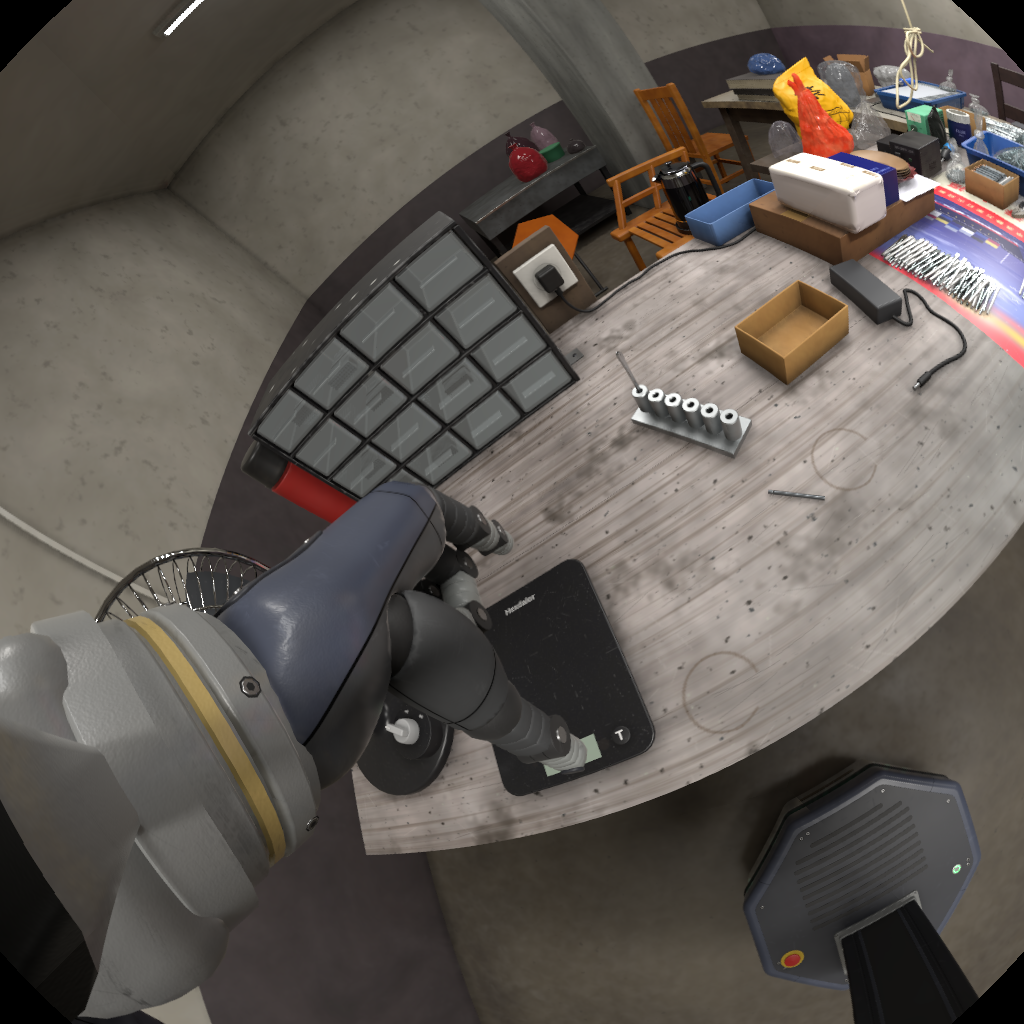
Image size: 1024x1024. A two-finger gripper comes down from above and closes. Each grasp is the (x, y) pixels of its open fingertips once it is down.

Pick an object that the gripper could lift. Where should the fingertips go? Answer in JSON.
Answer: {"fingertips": [[685, 447], [731, 407]]}

